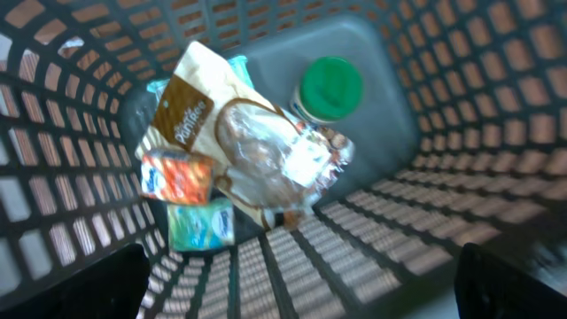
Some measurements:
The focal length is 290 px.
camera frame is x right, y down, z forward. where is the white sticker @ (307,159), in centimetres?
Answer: [2.7, -0.2, 34.1]
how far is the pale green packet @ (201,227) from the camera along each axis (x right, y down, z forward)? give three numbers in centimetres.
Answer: [-9.6, 7.7, 33.3]
